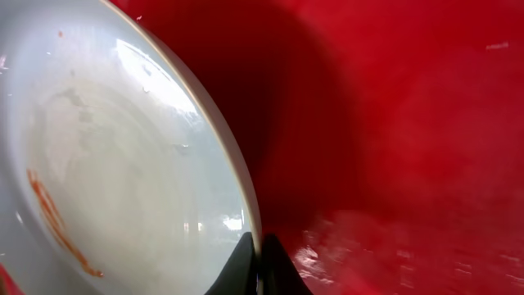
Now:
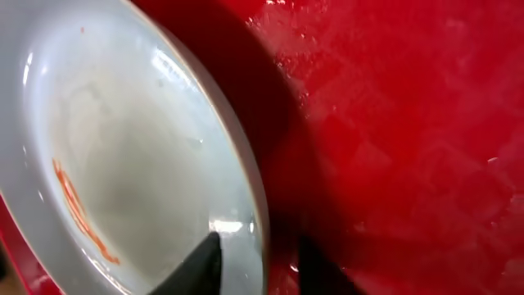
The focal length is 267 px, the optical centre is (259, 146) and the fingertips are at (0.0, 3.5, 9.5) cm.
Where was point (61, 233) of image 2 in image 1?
[42, 252]
